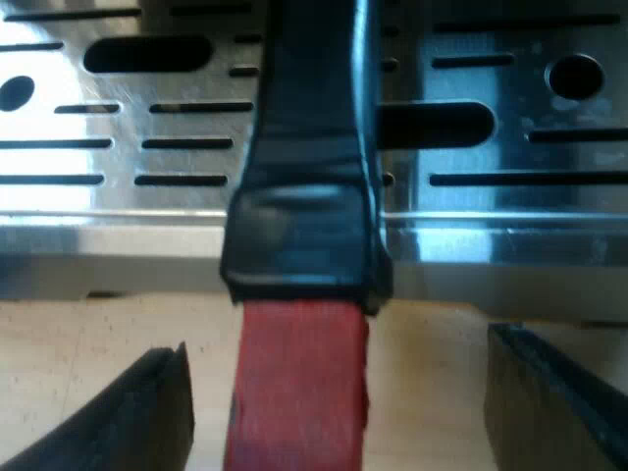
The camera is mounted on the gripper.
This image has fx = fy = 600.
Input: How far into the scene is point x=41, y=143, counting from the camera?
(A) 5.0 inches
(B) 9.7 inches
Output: B
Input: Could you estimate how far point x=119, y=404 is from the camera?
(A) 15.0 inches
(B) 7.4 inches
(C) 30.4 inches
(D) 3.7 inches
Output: D
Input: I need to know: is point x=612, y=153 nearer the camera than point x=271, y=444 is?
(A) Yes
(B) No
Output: B
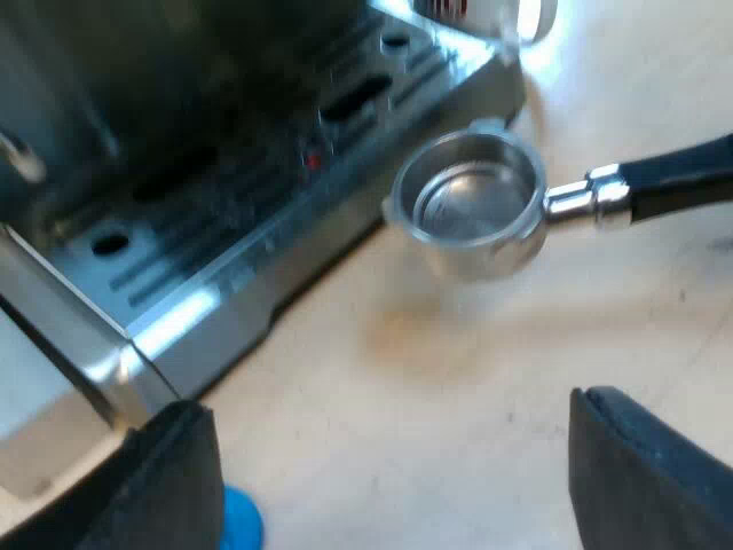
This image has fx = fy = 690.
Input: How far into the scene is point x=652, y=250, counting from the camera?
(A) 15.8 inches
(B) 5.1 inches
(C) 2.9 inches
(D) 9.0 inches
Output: A
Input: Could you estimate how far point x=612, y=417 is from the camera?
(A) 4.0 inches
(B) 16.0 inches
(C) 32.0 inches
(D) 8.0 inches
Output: A
